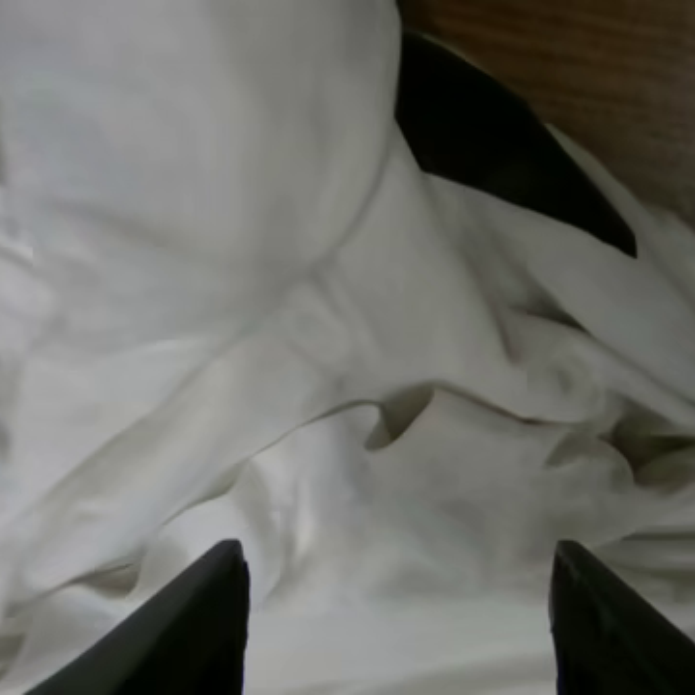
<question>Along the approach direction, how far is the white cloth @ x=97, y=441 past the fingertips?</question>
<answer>About 45 mm</answer>
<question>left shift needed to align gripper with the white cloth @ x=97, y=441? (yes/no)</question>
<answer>Yes</answer>
